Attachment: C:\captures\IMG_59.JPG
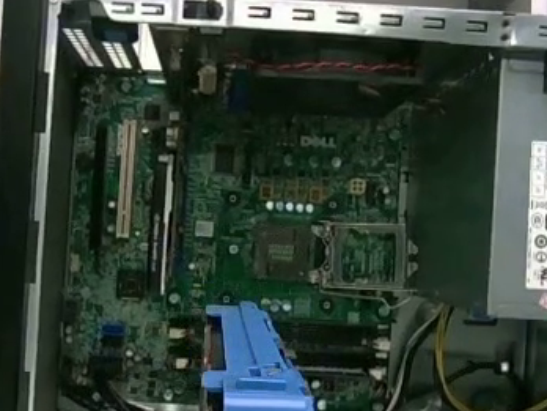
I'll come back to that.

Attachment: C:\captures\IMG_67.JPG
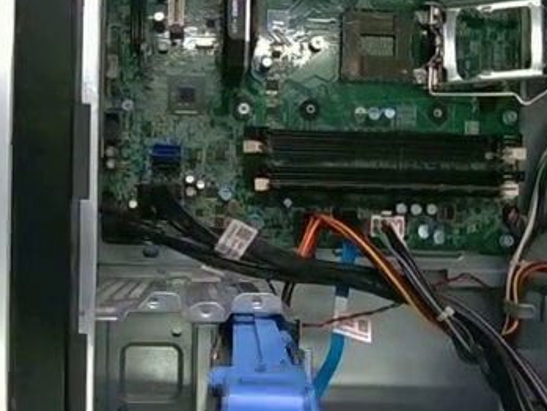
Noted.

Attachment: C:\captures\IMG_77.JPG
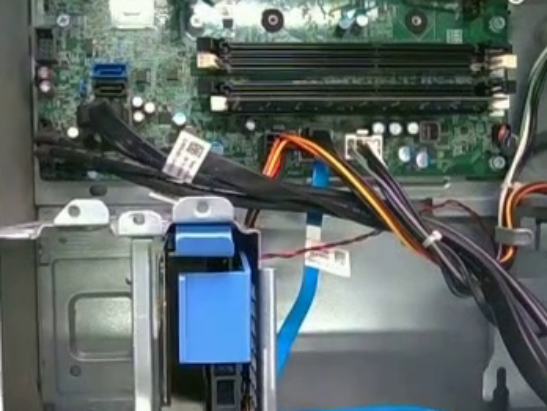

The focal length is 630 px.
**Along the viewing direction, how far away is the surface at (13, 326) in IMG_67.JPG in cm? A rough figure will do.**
The camera is 19 cm from the surface at (13, 326) in IMG_67.JPG.

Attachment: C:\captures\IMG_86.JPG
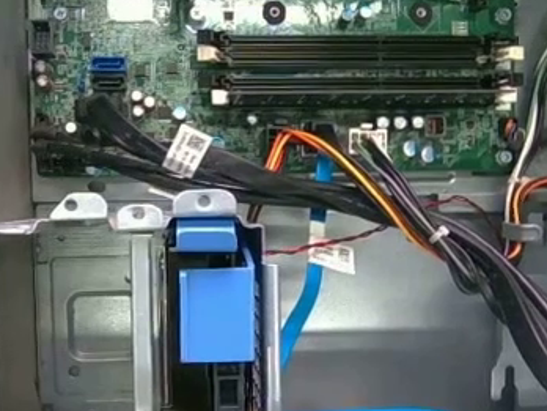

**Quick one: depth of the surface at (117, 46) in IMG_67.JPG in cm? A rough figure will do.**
35 cm.

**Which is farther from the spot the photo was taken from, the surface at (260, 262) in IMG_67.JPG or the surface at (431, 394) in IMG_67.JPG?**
The more distant is the surface at (431, 394) in IMG_67.JPG.

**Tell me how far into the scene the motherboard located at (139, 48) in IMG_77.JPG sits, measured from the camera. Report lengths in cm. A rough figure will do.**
The depth is 31 cm.

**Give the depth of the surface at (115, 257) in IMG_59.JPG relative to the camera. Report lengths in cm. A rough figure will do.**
Somewhere near 45 cm.

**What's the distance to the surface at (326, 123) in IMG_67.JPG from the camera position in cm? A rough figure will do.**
37 cm, roughly.

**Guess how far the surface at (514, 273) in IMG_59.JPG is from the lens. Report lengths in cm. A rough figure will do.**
The camera is 34 cm from the surface at (514, 273) in IMG_59.JPG.

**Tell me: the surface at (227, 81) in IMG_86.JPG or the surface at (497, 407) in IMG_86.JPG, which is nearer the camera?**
I'd say the surface at (227, 81) in IMG_86.JPG.

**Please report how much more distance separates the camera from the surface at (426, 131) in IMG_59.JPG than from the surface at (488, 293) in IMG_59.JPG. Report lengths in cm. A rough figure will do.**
The surface at (426, 131) in IMG_59.JPG is 12 cm farther back.

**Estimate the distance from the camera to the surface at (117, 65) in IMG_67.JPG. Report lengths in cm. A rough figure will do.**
35 cm from the camera.

